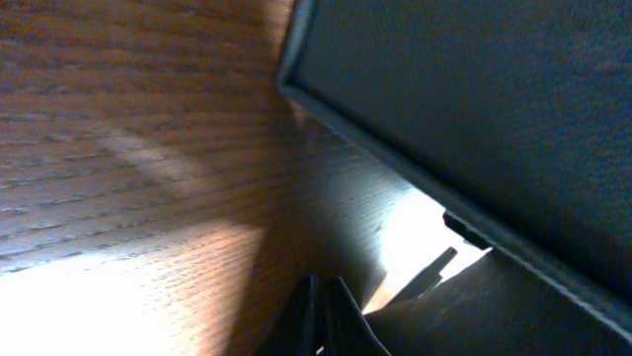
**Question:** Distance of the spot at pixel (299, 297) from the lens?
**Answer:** 0.077 m

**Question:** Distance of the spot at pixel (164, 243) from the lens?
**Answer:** 0.075 m

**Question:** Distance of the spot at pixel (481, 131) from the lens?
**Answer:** 0.049 m

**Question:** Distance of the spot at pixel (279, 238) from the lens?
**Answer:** 0.114 m

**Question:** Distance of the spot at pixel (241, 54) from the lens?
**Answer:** 0.061 m

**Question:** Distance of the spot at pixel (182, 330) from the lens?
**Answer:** 0.103 m

